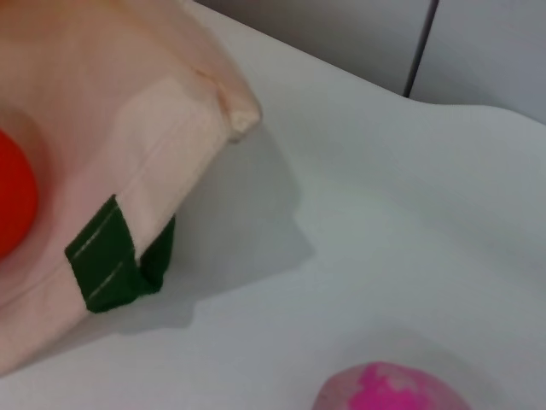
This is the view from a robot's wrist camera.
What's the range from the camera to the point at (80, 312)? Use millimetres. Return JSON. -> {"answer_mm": 226}
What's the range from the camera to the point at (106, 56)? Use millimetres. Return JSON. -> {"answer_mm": 244}
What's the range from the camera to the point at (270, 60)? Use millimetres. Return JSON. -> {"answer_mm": 316}
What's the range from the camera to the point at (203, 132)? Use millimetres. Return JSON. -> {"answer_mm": 191}
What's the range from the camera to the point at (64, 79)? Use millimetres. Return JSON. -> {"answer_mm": 266}
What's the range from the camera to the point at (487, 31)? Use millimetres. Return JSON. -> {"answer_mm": 272}
